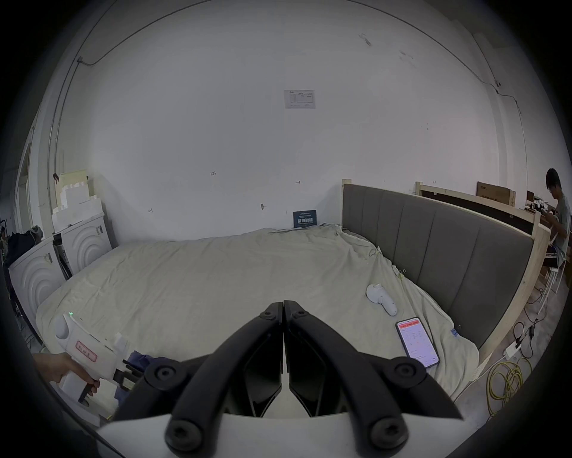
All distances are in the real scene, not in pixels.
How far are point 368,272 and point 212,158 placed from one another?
119.3 cm

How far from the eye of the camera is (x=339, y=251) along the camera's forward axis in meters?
0.779

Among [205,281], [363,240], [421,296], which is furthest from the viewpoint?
[363,240]

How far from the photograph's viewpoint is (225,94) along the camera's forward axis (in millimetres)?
935

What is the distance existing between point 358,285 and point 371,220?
381 mm

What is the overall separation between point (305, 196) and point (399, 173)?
2.949 feet

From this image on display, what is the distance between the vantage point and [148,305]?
46.1 centimetres

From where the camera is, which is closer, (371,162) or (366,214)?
(366,214)

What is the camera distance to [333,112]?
104.9 centimetres

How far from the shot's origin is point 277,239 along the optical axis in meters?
1.039

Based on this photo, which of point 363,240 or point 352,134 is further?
point 352,134

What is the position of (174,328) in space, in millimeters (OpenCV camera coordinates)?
(-346, 305, 389)

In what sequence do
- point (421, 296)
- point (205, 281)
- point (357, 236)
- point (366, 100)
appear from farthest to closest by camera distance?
point (366, 100) > point (357, 236) > point (205, 281) > point (421, 296)

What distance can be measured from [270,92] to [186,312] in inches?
54.72

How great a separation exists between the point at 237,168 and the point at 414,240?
3.703 feet

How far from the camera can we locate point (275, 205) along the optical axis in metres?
1.233

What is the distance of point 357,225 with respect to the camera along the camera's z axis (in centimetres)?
93.4

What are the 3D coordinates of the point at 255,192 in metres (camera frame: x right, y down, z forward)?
(-0.223, -0.269, 1.191)

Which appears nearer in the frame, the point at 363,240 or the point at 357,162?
the point at 363,240

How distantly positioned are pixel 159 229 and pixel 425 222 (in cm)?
171.7

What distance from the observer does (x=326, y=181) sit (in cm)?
120.9

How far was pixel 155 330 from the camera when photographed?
1.196 feet

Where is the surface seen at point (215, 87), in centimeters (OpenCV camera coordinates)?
(-53.0, -107.0, 90.3)
